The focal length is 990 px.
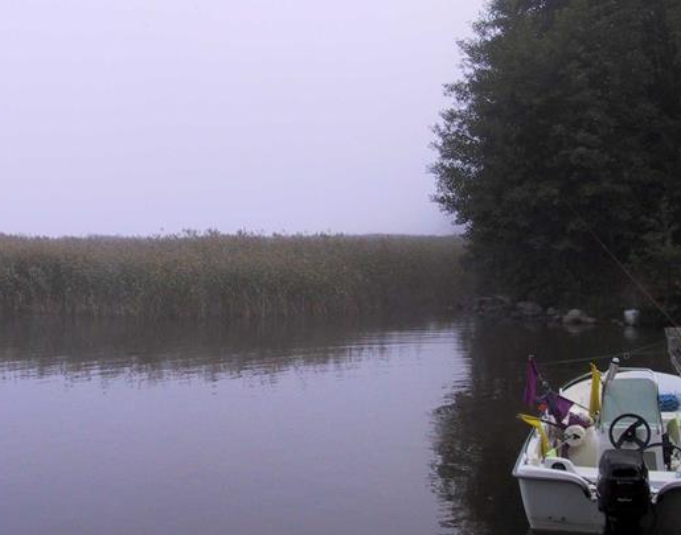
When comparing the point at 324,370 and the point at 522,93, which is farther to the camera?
the point at 522,93

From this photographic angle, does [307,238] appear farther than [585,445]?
Yes

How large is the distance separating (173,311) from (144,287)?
1043 mm

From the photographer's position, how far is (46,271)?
27.6 metres

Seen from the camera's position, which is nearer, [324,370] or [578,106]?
[324,370]

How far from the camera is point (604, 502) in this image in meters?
7.98

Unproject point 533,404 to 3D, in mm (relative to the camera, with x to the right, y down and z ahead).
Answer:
(1912, 1364, 10057)

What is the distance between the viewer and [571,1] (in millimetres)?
26497

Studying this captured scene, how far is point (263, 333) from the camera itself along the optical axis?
23.7 meters

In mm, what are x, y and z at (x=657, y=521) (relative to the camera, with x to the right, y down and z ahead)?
(2643, 2118, 8537)

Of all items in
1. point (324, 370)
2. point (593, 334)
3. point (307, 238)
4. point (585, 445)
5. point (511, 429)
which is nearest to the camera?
point (585, 445)

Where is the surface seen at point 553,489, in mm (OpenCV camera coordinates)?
(1773, 1855, 8487)

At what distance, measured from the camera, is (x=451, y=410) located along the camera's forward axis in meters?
14.5

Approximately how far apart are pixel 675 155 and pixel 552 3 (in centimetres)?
608

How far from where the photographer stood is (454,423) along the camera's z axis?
536 inches

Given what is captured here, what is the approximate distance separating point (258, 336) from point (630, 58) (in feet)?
39.7

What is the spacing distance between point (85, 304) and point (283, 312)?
552cm

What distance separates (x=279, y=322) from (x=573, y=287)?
846 cm

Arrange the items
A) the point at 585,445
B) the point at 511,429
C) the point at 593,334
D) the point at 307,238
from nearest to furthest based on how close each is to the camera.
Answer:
1. the point at 585,445
2. the point at 511,429
3. the point at 593,334
4. the point at 307,238

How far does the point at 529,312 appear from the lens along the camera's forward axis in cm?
2885

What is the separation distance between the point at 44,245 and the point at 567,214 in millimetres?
15208

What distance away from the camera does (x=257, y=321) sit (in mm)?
26254

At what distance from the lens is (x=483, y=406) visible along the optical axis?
14844 mm
